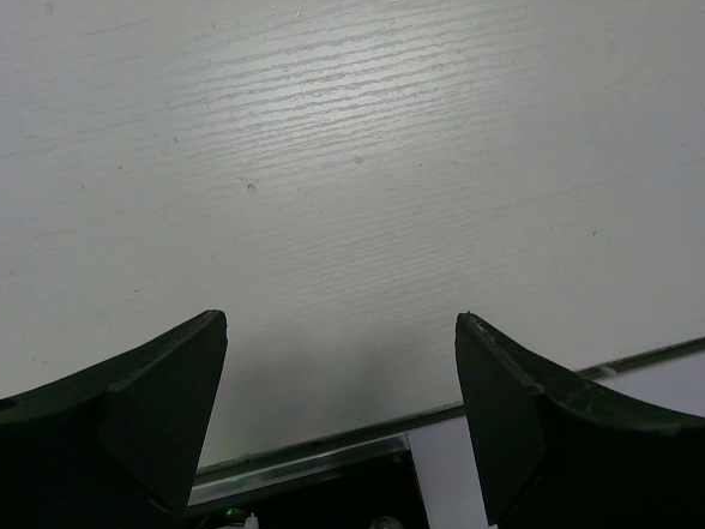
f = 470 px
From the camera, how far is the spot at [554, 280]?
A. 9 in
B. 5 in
A
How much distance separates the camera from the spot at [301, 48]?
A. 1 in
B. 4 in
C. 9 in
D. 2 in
C
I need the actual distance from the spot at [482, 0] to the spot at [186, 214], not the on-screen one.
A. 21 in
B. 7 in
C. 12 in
B
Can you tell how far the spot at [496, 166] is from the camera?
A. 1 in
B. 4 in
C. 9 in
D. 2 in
C
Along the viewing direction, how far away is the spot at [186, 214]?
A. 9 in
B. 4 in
A
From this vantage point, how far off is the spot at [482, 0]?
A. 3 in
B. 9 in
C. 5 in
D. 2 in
B
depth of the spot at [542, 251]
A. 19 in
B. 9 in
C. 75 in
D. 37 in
B
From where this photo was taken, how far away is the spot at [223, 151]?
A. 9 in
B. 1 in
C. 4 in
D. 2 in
A
